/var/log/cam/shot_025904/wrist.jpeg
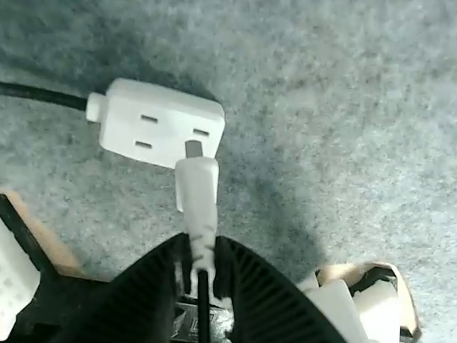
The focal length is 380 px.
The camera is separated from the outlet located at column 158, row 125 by sixteen centimetres.
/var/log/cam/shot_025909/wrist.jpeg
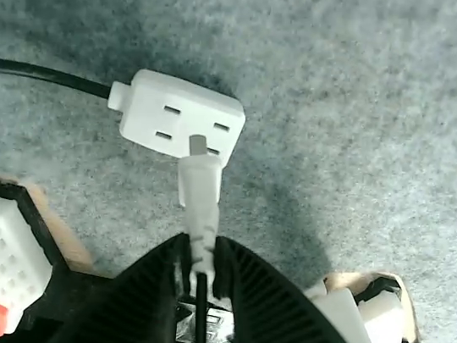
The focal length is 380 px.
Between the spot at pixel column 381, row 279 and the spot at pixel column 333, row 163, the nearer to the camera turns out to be the spot at pixel column 333, row 163.
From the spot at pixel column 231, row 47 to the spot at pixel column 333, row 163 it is eight centimetres.
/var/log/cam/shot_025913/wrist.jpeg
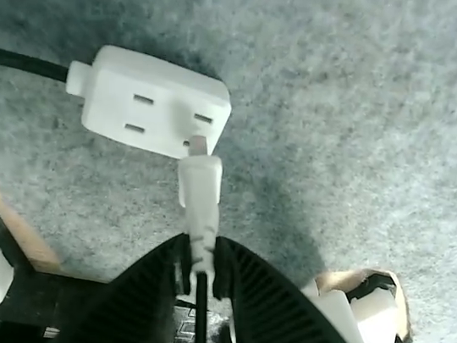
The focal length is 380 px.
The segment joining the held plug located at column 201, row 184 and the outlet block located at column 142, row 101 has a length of four centimetres.
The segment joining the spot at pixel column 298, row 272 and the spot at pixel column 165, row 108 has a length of twelve centimetres.
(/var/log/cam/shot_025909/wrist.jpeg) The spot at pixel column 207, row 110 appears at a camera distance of sixteen centimetres.
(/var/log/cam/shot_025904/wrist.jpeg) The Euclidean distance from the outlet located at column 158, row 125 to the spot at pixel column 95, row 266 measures ten centimetres.
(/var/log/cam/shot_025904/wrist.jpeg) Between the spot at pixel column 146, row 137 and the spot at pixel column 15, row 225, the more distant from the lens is the spot at pixel column 15, row 225.
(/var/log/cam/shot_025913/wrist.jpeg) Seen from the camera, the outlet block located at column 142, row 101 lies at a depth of fourteen centimetres.
